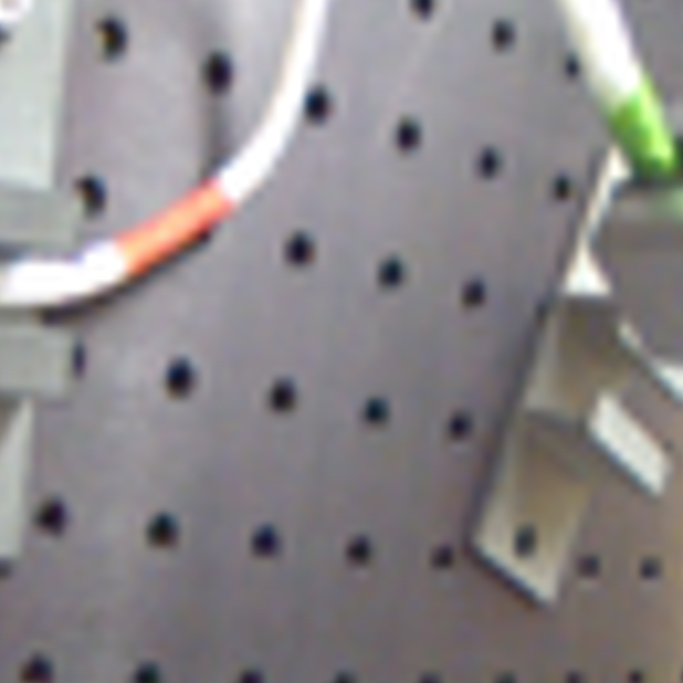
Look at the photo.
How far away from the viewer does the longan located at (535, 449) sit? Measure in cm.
no longan visible
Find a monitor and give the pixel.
not in frame
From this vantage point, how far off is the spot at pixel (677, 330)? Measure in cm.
12.9
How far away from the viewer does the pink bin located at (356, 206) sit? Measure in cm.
not in view
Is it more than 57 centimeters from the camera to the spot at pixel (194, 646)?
no
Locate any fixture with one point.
(593, 415)
